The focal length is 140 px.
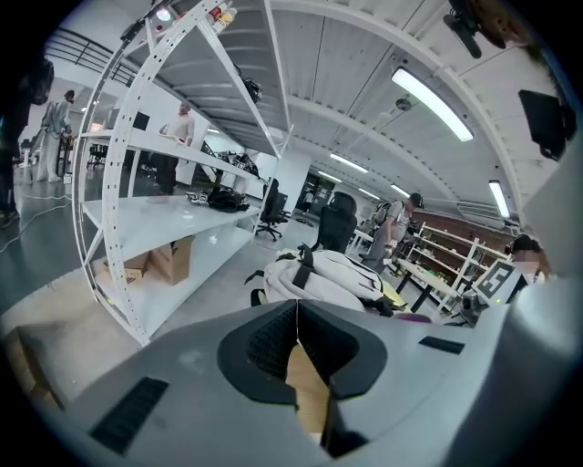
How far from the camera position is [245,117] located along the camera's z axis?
2.777 ft

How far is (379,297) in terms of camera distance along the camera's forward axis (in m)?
0.248

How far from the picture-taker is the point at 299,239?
3461 mm

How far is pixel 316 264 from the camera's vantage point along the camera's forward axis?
0.369 meters

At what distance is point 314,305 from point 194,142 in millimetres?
4433

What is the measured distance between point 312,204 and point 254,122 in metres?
4.411

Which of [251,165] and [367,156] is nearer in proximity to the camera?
[251,165]

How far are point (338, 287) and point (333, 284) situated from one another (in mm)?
13

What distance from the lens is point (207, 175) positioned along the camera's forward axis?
410.1cm

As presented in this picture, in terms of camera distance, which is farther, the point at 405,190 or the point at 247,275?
the point at 405,190

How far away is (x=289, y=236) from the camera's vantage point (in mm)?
3391

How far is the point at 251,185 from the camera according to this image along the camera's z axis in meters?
5.241

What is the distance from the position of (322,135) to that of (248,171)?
326.9cm

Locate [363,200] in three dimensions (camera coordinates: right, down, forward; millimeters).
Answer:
(2639, -1239, 4833)

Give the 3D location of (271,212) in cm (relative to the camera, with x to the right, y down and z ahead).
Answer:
(-41.9, -37.8, 257.6)

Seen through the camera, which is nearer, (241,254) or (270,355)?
(270,355)

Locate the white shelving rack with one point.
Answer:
[154, 214]

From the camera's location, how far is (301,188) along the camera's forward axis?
5377 millimetres
